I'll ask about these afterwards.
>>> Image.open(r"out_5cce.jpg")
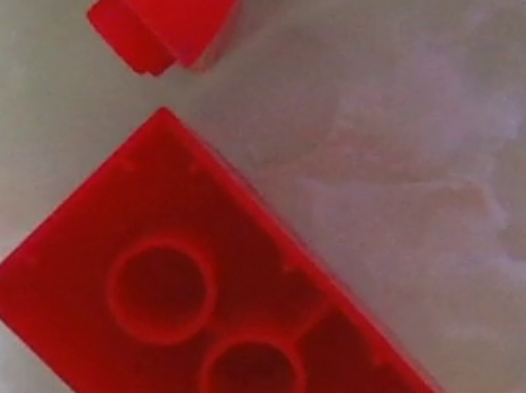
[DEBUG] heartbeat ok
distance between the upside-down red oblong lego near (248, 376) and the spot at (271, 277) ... 0.5 in
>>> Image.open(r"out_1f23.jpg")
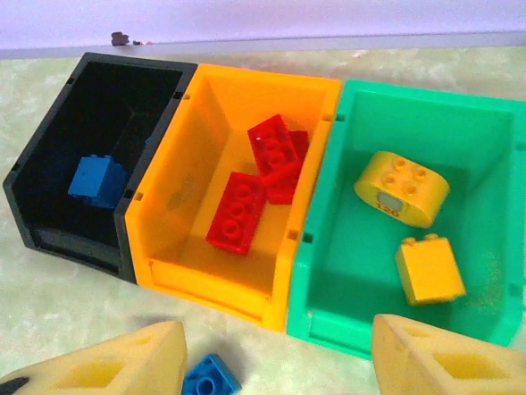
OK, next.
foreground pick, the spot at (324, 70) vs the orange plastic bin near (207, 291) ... the orange plastic bin near (207, 291)
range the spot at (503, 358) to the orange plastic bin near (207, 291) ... 8.2 in
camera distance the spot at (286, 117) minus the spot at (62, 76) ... -5.7 in
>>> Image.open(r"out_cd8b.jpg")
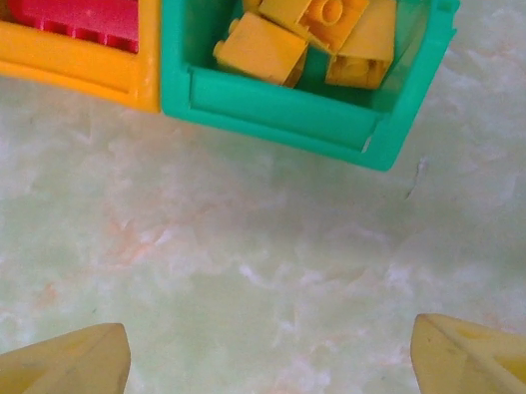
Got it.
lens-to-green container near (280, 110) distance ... 7.3 in
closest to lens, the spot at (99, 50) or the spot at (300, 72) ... the spot at (99, 50)
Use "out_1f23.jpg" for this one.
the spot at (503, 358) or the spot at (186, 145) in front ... the spot at (503, 358)
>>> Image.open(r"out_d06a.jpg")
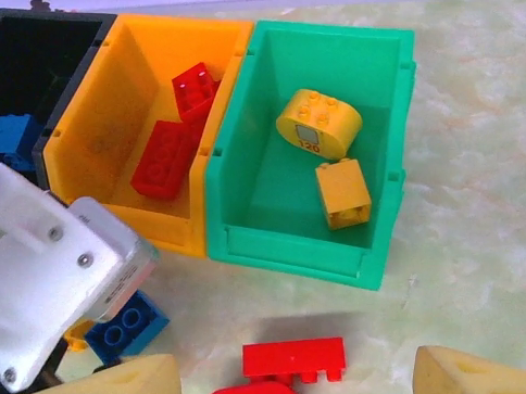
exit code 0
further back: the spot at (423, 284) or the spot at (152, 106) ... the spot at (152, 106)
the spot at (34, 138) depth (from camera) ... 15.5 in
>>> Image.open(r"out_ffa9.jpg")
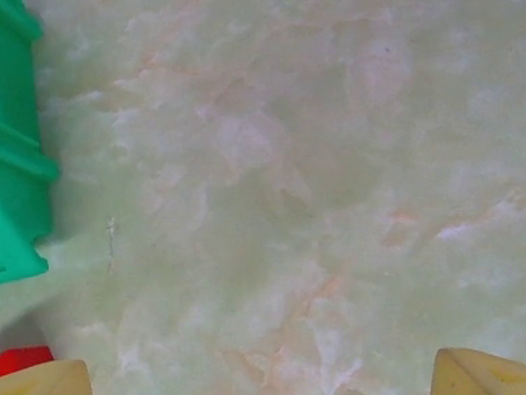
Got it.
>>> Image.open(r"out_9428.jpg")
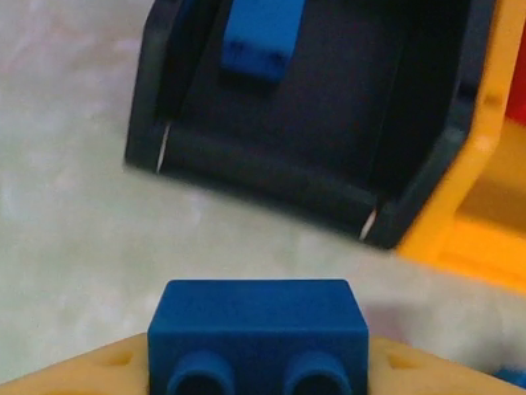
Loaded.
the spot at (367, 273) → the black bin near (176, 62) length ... 5.2 in
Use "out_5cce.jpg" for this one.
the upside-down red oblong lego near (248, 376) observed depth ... 3.8 in
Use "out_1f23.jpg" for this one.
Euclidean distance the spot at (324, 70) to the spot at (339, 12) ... 2.7 in
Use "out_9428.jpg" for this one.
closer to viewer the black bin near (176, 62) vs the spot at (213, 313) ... the spot at (213, 313)
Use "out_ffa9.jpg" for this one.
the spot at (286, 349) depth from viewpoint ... 9.8 in
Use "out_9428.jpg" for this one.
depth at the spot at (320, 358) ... 3.0 in
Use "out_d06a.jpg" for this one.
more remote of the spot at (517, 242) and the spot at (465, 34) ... the spot at (465, 34)
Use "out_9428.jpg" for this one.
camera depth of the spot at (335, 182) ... 8.2 in
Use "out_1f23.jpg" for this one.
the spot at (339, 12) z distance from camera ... 14.5 in
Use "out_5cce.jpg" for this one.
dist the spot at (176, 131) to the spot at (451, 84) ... 1.8 in
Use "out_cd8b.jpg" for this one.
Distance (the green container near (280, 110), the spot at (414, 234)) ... 4.0 in
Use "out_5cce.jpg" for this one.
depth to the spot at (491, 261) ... 4.5 in
